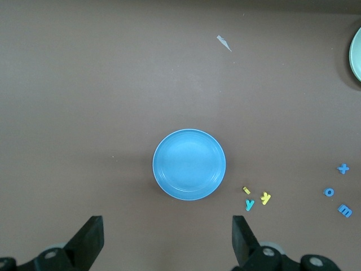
lateral move to align with the blue plate @ (189, 164): 1.2 inches right
end effector to the blue plate @ (189, 164) axial: 17.5 inches
